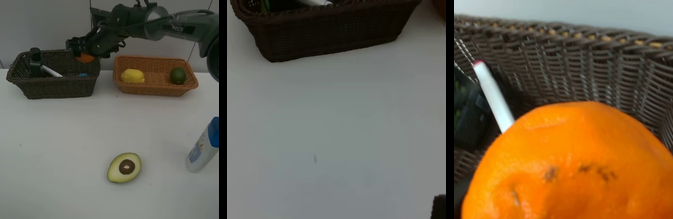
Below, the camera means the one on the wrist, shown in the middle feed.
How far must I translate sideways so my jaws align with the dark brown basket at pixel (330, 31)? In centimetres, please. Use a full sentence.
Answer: I need to move sideways to line up with the dark brown basket at pixel (330, 31), and the move is 2 cm to the right.
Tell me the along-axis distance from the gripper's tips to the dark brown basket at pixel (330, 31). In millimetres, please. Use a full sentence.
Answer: Ignoring sideways offset, the dark brown basket at pixel (330, 31) is ahead of the fingertips along the gripper's axis by 409 mm.
